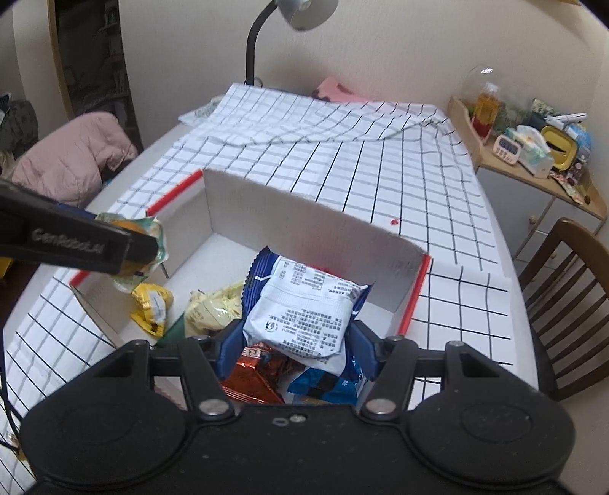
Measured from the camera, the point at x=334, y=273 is 34 cm away.
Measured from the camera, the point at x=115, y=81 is 222 cm away.
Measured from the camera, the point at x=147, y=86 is 90 cm away.
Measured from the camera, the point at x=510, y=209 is 63 cm away.
